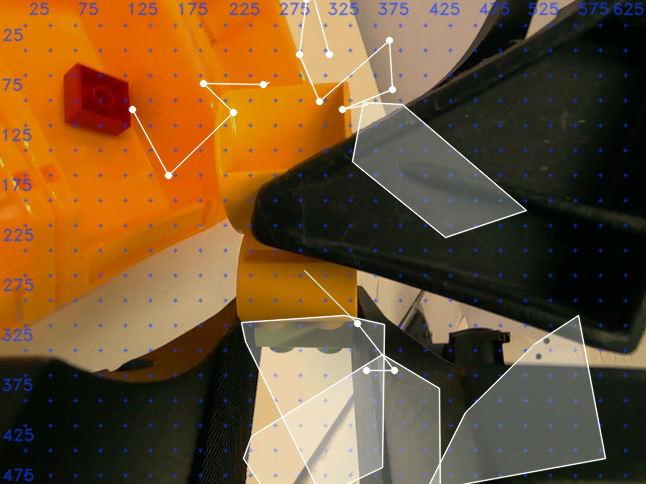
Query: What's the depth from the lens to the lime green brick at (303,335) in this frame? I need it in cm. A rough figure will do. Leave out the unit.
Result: 12
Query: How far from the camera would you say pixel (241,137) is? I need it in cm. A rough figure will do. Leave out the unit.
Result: 10
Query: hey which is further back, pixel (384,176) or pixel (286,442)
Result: pixel (286,442)
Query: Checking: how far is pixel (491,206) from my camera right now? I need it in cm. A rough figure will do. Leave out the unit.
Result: 8
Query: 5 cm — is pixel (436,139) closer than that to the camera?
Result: No.
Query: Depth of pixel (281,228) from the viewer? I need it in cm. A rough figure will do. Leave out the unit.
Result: 8
